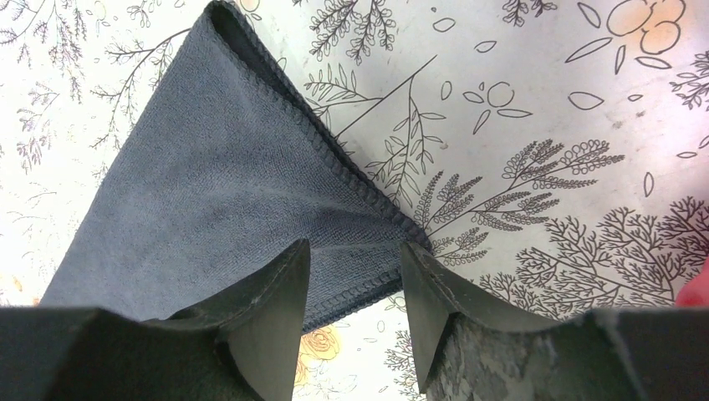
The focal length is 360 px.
Now find how far the point at [442, 155] is from the point at [277, 345]. [millimeters]

85 millimeters

Please compare the point at [509, 91] and the point at [315, 33] and say which is nearer to the camera.

The point at [509, 91]

The point at [111, 265] or the point at [442, 155]: which one is nearer the camera?

The point at [442, 155]

